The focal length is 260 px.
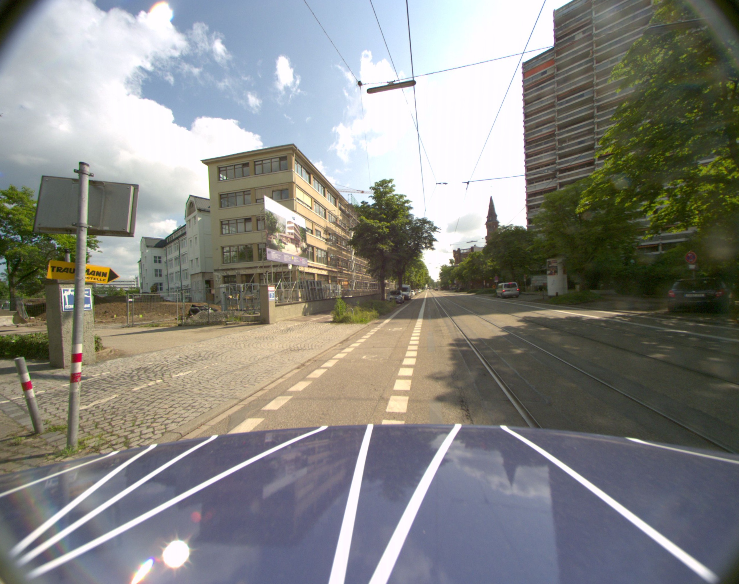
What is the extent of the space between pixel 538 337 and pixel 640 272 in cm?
2177

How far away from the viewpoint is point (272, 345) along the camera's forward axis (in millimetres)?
8898

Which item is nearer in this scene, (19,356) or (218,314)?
(19,356)

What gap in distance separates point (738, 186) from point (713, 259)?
7.35 meters

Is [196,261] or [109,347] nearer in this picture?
[109,347]

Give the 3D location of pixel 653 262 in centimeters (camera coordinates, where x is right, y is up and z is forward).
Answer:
(2453, 283, 2251)

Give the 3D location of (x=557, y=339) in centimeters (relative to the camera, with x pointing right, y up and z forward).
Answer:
(527, -125, 734)

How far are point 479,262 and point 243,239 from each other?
51668 millimetres

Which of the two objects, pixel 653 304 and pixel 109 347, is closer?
pixel 109 347

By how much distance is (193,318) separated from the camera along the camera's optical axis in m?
17.3

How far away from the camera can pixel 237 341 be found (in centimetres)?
935

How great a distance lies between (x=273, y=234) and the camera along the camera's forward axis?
47.8 ft

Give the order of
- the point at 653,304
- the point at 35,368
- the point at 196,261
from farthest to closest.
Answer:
1. the point at 196,261
2. the point at 653,304
3. the point at 35,368

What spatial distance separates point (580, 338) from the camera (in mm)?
7272

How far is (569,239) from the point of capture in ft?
68.0

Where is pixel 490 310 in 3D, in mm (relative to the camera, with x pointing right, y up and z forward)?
(7548, -988, 16402)

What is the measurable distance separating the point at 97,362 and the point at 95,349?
1.34 feet

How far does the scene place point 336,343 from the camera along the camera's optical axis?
901 cm

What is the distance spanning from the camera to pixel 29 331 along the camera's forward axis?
15687mm

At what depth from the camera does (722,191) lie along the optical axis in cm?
1145

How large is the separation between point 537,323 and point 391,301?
55.4ft

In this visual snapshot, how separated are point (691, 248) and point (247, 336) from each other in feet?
82.0

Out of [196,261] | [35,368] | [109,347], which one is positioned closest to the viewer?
[35,368]
